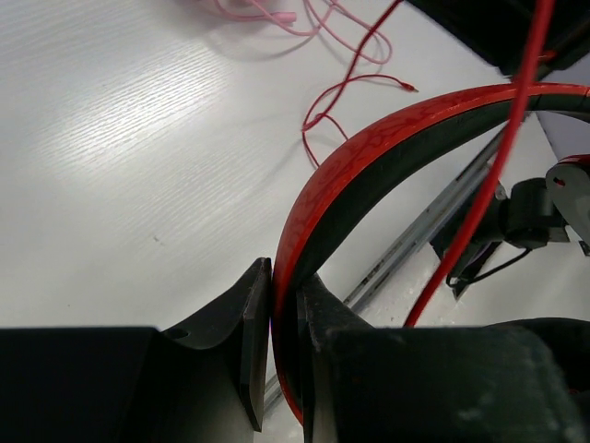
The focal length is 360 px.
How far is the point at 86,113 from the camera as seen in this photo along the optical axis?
32.9 centimetres

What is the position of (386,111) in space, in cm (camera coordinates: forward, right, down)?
(51.0, 12.6, -16.4)

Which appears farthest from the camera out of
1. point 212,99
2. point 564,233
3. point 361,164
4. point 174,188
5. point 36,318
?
point 564,233

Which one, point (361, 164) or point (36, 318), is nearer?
point (361, 164)

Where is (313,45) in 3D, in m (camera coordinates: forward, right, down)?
(0.458, 0.021, -0.231)

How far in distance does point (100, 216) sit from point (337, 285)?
0.27 m

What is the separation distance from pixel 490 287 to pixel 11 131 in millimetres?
660

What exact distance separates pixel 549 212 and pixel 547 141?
0.36 meters

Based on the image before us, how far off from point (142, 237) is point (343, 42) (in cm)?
35.7

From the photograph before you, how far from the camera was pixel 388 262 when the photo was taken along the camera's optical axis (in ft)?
1.61

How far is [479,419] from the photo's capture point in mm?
29

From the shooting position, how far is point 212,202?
380mm

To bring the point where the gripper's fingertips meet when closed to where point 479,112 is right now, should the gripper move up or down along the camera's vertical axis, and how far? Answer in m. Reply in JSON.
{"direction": "up", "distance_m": 0.050}

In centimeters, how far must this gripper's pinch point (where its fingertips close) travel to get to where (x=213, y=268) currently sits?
24.2

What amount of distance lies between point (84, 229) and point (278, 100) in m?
0.25

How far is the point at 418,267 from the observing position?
516mm

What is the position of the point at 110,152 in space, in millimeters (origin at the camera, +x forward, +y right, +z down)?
(336, -176, -69)

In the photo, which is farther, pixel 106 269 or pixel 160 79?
pixel 160 79

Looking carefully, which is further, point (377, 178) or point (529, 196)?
point (529, 196)

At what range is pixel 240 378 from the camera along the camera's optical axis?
75 mm

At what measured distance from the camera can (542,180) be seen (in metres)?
0.46

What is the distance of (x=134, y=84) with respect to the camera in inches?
13.80

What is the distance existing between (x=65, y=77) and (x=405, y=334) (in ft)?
1.28

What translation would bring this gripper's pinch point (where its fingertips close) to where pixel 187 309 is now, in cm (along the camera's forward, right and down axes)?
(21.1, -10.4, 6.7)

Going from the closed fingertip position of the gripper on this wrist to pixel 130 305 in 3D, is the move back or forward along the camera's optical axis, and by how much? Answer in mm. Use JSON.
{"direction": "forward", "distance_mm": 186}

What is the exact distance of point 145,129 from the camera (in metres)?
0.35

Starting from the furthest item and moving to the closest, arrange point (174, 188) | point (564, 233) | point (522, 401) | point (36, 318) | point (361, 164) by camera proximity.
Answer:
point (564, 233)
point (174, 188)
point (36, 318)
point (361, 164)
point (522, 401)
